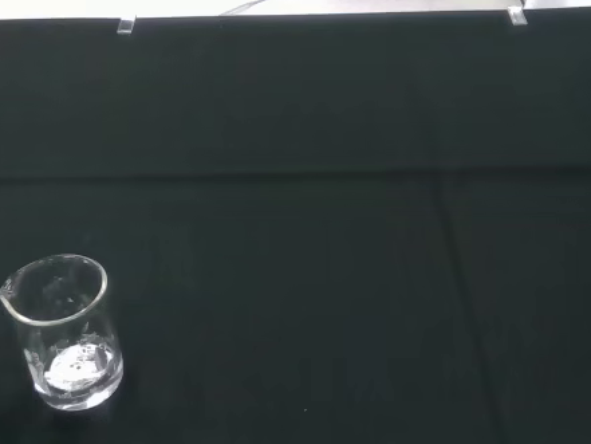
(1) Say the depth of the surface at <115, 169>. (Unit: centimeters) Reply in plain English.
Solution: 81.7 cm from the camera.
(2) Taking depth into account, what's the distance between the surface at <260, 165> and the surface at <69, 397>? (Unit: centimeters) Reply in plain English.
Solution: About 32.0 cm, straight-line.
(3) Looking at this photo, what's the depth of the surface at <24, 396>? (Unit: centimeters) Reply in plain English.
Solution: Around 61.3 cm.
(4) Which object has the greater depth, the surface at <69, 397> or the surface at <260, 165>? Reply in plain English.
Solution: The surface at <260, 165> is further.
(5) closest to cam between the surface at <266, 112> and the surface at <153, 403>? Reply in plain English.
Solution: Closer: the surface at <153, 403>
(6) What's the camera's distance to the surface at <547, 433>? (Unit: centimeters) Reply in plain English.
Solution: Around 58.2 cm.
